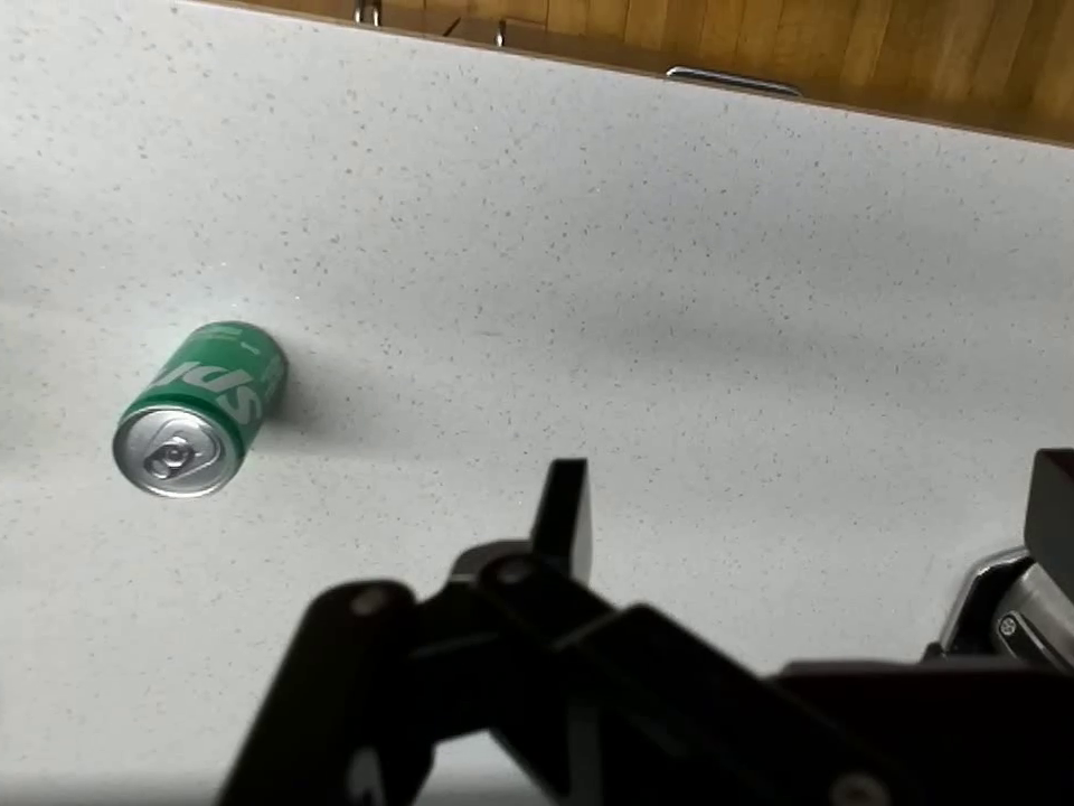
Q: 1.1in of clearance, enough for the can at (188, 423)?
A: no
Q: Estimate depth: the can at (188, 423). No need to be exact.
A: 39cm from the camera.
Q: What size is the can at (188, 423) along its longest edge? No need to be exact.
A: I'd say 11cm.
